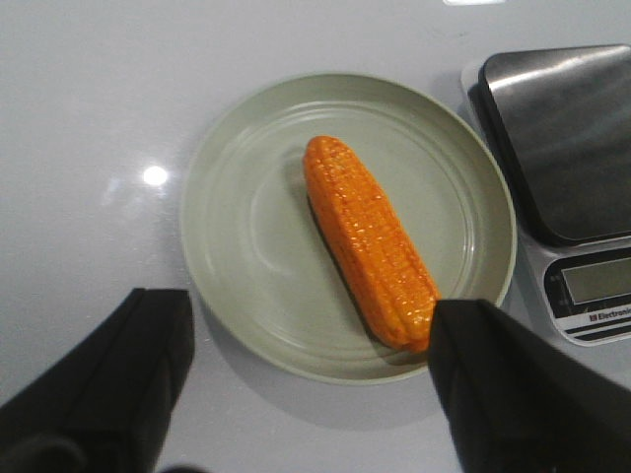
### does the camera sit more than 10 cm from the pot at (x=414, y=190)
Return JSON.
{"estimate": null}

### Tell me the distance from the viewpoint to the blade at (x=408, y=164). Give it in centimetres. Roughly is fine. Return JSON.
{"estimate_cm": null}

### From the camera's viewpoint, is the plate at (x=246, y=227) closer in than the point at (x=100, y=432)? Return JSON.
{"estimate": false}

